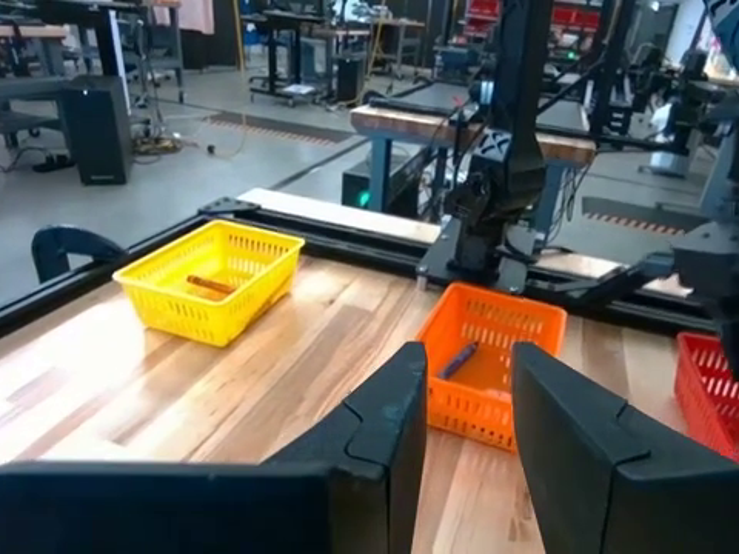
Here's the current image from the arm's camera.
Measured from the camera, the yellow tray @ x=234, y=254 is 56 centimetres away.
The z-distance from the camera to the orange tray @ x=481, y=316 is 49 centimetres.
